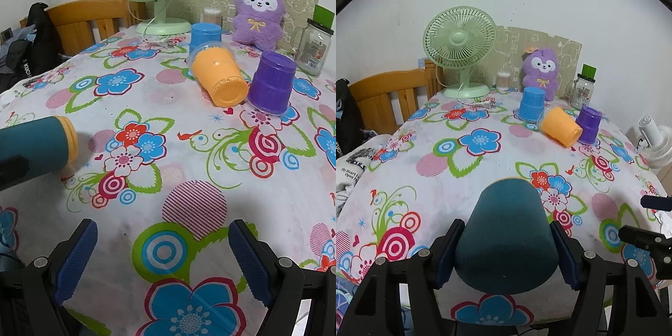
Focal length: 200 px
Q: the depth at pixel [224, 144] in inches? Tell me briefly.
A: Around 8.7 inches.
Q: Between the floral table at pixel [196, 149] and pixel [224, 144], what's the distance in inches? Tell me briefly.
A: That's roughly 1.4 inches.
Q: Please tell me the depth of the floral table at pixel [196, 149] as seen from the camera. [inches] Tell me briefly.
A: Approximately 8.6 inches.
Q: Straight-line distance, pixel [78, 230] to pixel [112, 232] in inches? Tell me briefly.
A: That's roughly 2.8 inches.
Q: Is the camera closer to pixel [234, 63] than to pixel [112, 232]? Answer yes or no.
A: No
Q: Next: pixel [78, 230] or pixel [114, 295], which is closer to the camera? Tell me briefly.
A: Pixel [78, 230] is closer to the camera.
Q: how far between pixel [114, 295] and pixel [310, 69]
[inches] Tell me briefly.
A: Around 22.0 inches.
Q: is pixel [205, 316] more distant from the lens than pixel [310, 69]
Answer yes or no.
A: No
